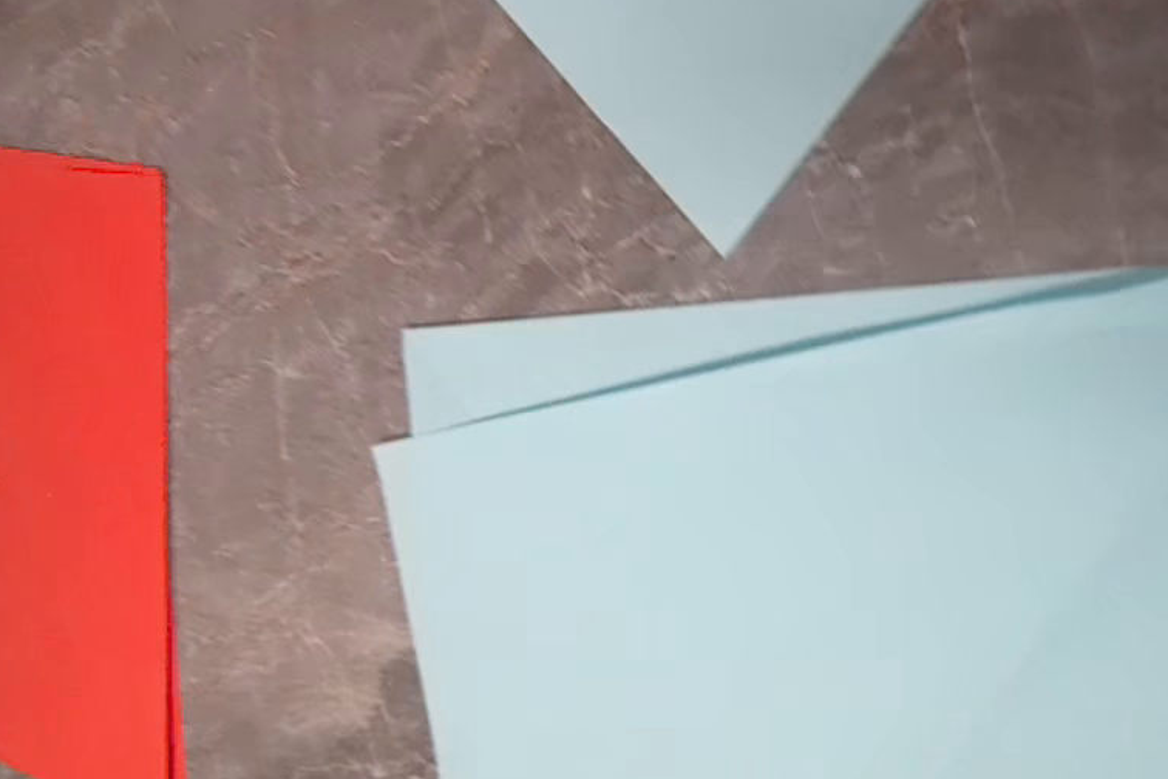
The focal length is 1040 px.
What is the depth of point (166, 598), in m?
0.306
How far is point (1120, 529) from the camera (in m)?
0.161
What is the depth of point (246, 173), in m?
0.273
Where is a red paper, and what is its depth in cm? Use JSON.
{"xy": [14, 244], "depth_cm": 34.1}
